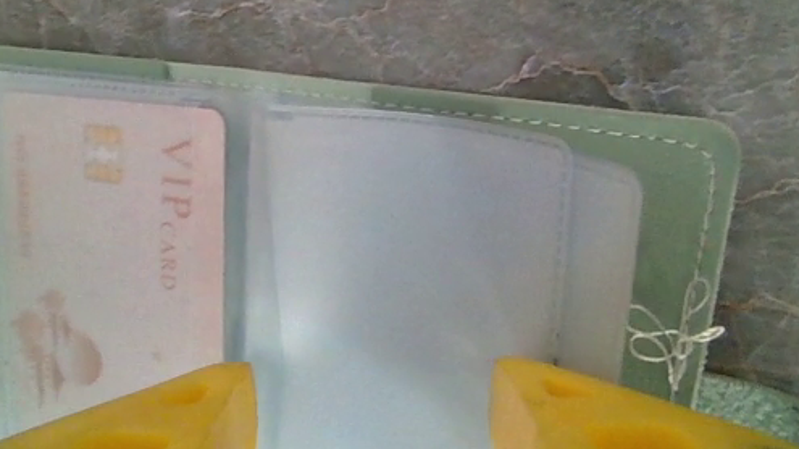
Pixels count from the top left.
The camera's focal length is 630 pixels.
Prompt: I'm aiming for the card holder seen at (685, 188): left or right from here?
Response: Right.

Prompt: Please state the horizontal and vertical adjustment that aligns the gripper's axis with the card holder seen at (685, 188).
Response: Right by 5.0 centimetres, then up by 2.3 centimetres.

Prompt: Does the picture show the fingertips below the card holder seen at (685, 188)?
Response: Yes.

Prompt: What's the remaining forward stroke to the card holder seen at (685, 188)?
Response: Around 1.9 centimetres.

